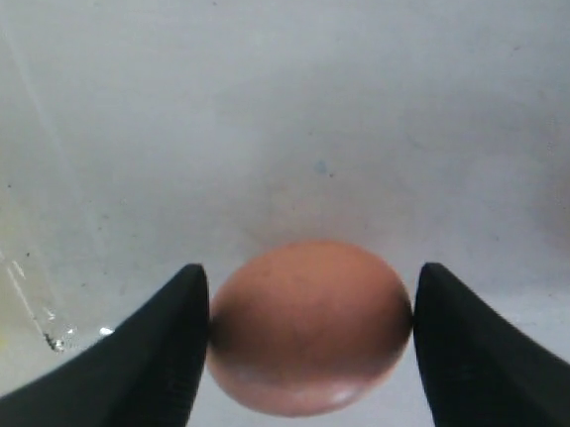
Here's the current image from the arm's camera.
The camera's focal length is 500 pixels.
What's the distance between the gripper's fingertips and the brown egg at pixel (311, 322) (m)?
Around 0.011 metres to the brown egg at pixel (311, 322).
